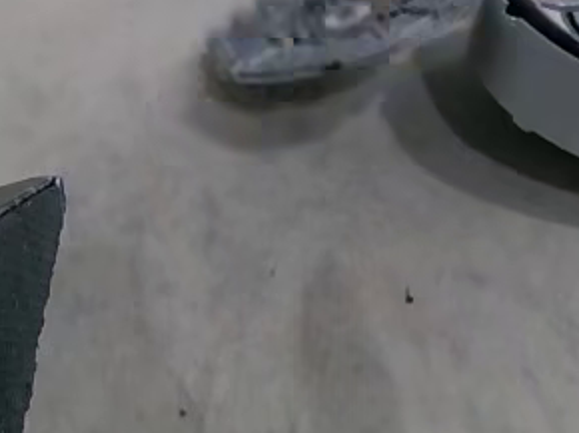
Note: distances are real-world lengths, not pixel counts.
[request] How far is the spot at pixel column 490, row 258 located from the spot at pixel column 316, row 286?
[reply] 46 mm
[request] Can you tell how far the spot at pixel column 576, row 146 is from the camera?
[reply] 205 mm
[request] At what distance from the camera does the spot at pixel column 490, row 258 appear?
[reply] 210 mm
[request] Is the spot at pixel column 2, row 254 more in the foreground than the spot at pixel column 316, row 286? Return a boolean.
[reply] true
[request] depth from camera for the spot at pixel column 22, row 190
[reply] 94 mm
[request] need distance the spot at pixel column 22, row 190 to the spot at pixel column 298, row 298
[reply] 115 mm
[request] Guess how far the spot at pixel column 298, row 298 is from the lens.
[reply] 202 mm
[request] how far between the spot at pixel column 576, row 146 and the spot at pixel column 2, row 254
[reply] 162 mm
